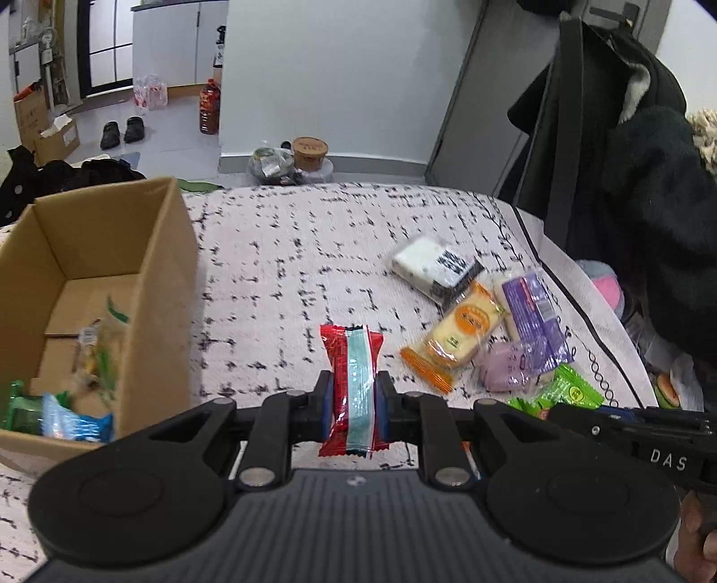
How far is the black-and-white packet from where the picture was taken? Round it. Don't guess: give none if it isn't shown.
11 inches
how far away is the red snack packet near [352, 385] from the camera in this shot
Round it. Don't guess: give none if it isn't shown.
5 inches
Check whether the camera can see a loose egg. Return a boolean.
false
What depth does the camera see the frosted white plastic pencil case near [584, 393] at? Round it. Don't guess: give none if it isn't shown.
none
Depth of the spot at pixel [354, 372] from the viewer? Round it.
5 inches
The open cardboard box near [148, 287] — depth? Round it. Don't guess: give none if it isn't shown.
6 inches
